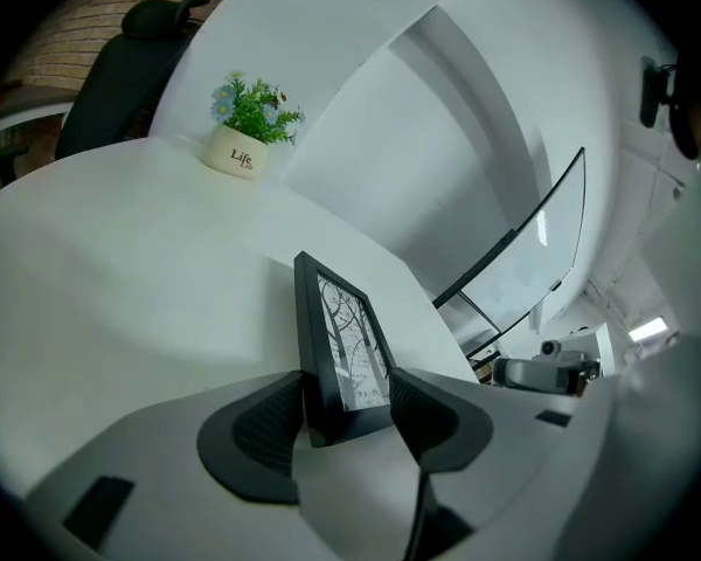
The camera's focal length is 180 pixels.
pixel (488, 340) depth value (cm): 131.2
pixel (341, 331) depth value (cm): 12.9
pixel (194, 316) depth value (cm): 9.1
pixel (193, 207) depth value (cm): 15.0
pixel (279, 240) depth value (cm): 22.2
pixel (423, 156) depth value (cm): 56.3
